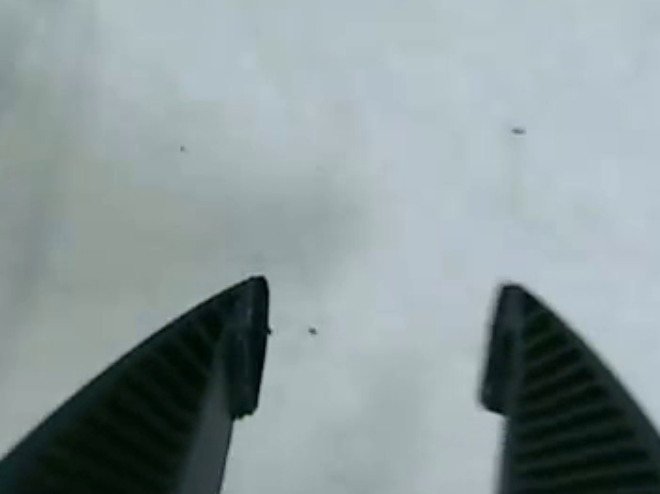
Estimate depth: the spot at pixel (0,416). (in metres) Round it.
0.17 m.
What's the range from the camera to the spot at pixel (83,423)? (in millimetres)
103 mm.
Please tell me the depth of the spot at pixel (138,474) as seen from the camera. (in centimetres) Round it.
10 cm.
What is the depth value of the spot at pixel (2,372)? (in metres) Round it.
0.17 m.
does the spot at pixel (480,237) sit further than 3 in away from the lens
Yes.
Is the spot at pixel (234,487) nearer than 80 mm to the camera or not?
No.
